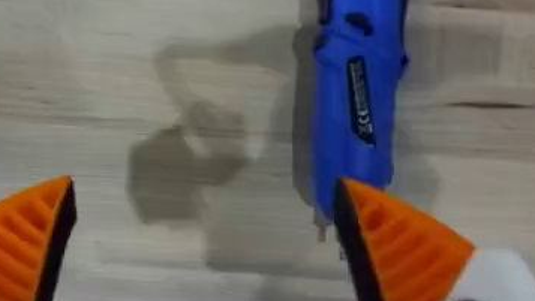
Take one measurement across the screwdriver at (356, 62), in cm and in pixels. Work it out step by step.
True span ≈ 5.5 cm
Edge pixels: (310, 61), (406, 64)
Span in the image = sqrt((406 - 310)^2 + (64 - 61)^2) = 96 px
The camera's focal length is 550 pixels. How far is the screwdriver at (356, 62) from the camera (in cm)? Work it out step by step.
Depth = focal length * true span / span in the image = 550 * 5.5 / 96 = 31.5 cm
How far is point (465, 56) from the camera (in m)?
0.34
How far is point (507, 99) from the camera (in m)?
0.35
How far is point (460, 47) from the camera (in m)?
0.34
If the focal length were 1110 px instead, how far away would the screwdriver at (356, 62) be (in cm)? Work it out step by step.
Depth = focal length * true span / span in the image = 1110 * 5.5 / 96 = 63.6 cm
